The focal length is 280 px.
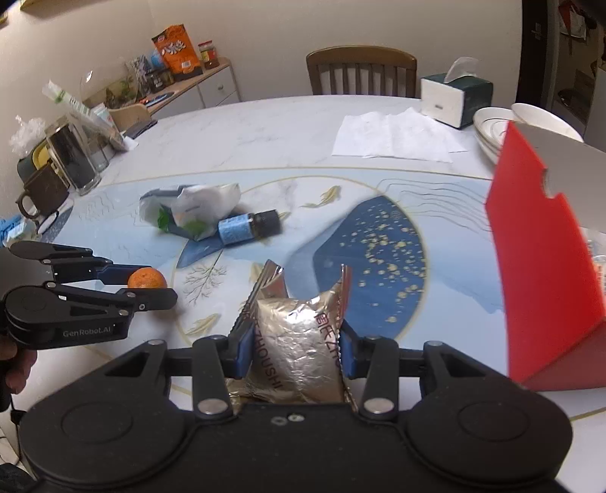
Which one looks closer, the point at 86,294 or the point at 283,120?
the point at 86,294

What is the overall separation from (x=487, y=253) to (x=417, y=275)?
8.2 cm

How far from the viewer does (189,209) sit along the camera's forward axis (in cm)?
25.8

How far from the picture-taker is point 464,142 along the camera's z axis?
356 millimetres

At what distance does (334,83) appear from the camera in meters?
1.042

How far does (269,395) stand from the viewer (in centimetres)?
11.9

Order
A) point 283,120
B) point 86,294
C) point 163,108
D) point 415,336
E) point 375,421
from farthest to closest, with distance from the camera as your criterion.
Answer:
point 163,108, point 283,120, point 415,336, point 86,294, point 375,421

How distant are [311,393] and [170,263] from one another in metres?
0.229

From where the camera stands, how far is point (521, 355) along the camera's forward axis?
142mm

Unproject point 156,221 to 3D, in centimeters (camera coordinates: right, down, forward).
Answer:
(-16.8, -4.5, 30.8)

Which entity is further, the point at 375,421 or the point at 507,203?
the point at 507,203

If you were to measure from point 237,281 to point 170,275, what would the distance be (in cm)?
8.0

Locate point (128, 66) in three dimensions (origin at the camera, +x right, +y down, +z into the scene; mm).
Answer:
(-695, -798, 810)

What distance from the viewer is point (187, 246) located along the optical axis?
11.74 inches

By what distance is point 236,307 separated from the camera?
238 mm

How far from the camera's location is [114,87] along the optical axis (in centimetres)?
73.5

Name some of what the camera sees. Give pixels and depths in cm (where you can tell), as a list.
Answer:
- silver foil packet (299, 341): 12.1 cm
- white pouch (189, 211): 26.1 cm
- red box (542, 266)
